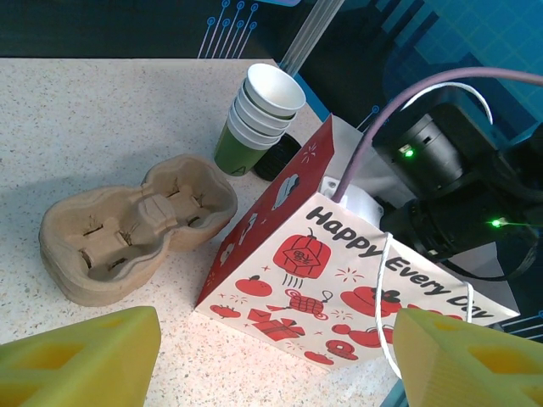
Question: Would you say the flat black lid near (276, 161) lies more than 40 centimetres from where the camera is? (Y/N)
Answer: Y

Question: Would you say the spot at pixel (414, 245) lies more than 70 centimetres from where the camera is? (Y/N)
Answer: N

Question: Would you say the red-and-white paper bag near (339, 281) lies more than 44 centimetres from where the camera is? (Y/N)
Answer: N

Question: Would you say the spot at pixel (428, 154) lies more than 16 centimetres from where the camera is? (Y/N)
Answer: Y

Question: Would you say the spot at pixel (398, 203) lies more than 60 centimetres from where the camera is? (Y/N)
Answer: N

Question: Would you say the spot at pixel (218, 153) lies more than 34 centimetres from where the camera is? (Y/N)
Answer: Y

